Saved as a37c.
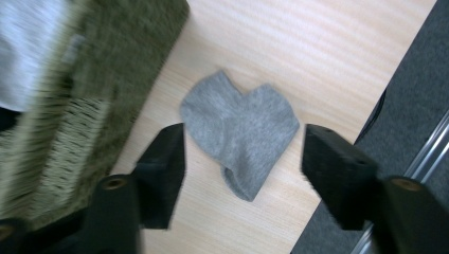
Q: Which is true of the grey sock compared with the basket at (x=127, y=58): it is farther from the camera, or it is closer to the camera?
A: farther
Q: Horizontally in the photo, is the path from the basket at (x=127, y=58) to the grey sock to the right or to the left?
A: right
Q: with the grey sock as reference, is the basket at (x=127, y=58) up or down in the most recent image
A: up
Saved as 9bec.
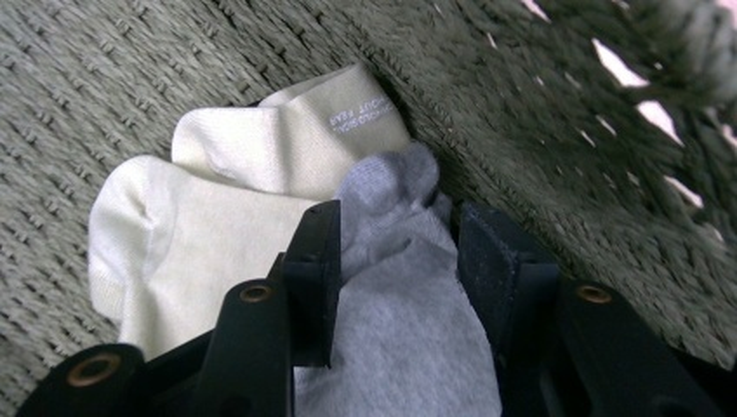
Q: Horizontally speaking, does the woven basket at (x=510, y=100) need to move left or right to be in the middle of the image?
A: left
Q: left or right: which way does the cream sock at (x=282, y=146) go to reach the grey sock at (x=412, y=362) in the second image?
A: right
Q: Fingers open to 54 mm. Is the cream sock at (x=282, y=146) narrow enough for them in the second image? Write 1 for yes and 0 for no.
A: 1
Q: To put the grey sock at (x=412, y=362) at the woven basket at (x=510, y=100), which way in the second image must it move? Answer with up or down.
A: up
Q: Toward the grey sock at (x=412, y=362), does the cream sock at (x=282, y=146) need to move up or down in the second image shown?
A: down
